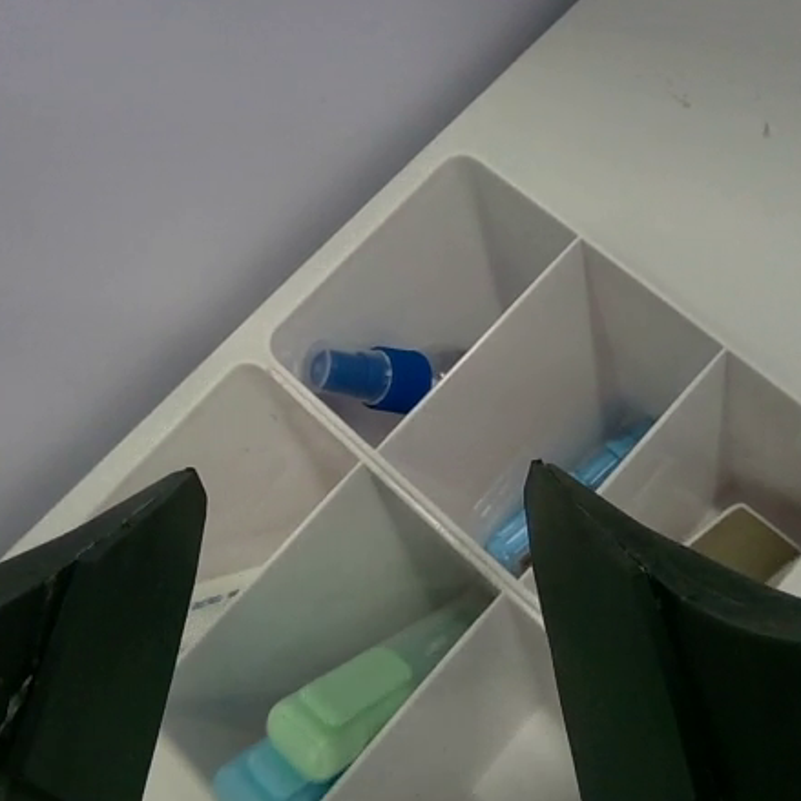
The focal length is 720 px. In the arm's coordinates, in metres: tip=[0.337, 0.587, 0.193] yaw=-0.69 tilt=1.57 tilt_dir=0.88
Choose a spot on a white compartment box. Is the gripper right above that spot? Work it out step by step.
White compartment box: pixel (477, 750)
Where the gripper would land: (519, 667)
Error right in the picture ≈ -0.020 m
Error up in the picture ≈ -0.022 m
Picture right, in the arm's axes = (cos(yaw), sin(yaw)) = (cos(-0.69), sin(-0.69)) = (0.771, -0.637)
Picture up, in the arm's axes = (-sin(yaw), cos(yaw)) = (0.637, 0.771)
Move = error right × picture right + error up × picture up = -0.020 × (0.771, -0.637) + (-0.022) × (0.637, 0.771) = (-0.029, -0.004) m
New position = tip + move = (0.337, 0.587) + (-0.029, -0.004) = (0.308, 0.583) m
Length of the move = √((-0.029)² + (-0.004)²) = 0.029 m
Lined up (within 0.02 m)? 0.029 ≥ 0.02, so no
